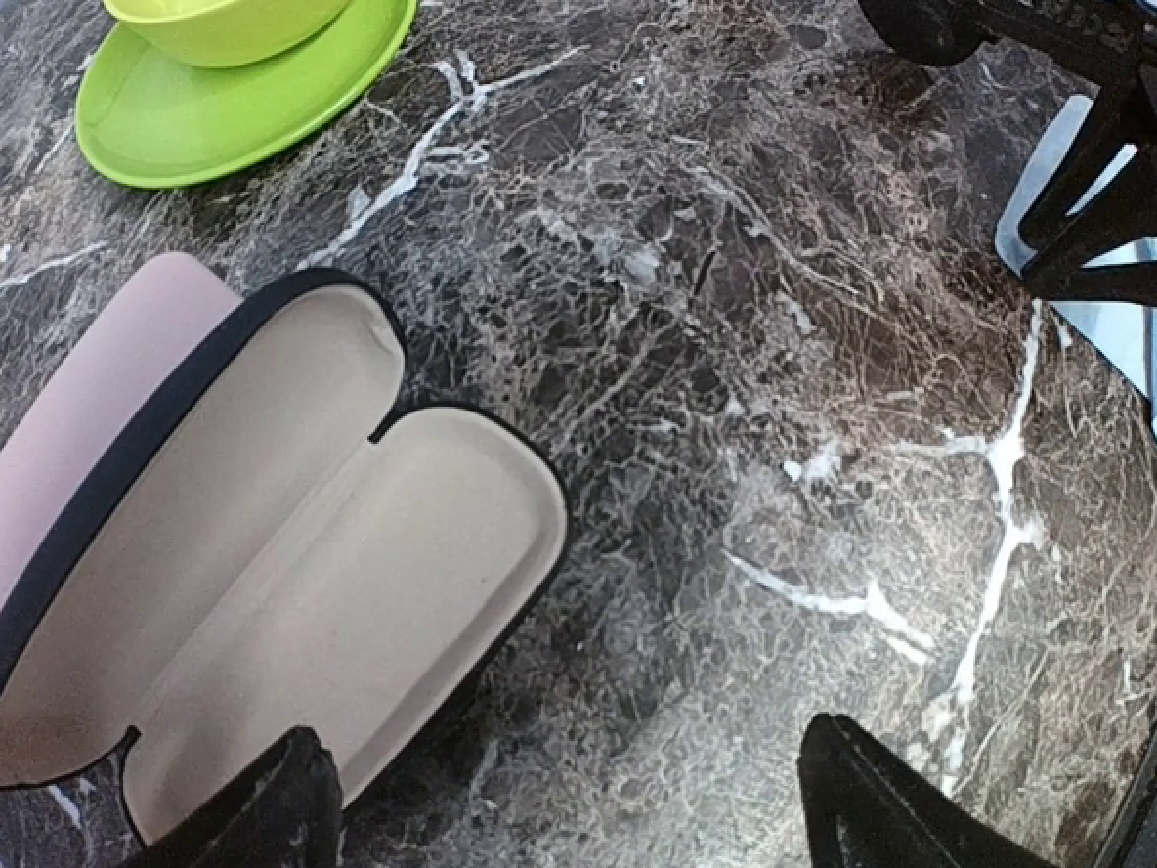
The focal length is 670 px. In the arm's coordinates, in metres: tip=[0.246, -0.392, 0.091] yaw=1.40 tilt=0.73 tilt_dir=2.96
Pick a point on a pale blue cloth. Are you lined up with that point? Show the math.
Pale blue cloth: pixel (1122, 331)
Where the gripper would land if lowered straight down: (568, 702)
Offset right in the image ~ 0.215 m
Offset up in the image ~ 0.106 m
Image right, in the arm's axes = (cos(yaw), sin(yaw)) = (cos(1.40), sin(1.40)) = (0.170, 0.985)
Image up, in the arm's axes = (-sin(yaw), cos(yaw)) = (-0.985, 0.170)
Move = offset right * image right + offset up * image up = 0.215 * (0.170, 0.985) + 0.106 * (-0.985, 0.170) = (-0.068, 0.230) m
New position = tip + move = (0.246, -0.392) + (-0.068, 0.230) = (0.178, -0.162) m
Distance to move = sqrt((-0.068)**2 + 0.230**2) = 0.240 m
Lined up (within 0.02 m)? 0.240 >= 0.02, so no
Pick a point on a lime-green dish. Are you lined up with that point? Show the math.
Lime-green dish: pixel (167, 122)
Where the gripper would land if lowered straight down: (568, 702)
Offset right in the image ~ -0.154 m
Offset up in the image ~ 0.199 m
Image right, in the arm's axes = (cos(yaw), sin(yaw)) = (cos(1.40), sin(1.40)) = (0.170, 0.985)
Image up, in the arm's axes = (-sin(yaw), cos(yaw)) = (-0.985, 0.170)
Move = offset right * image right + offset up * image up = -0.154 * (0.170, 0.985) + 0.199 * (-0.985, 0.170) = (-0.222, -0.118) m
New position = tip + move = (0.246, -0.392) + (-0.222, -0.118) = (0.024, -0.510) m
Distance to move = sqrt((-0.222)**2 + (-0.118)**2) = 0.251 m
Lined up (within 0.02 m)? 0.251 >= 0.02, so no
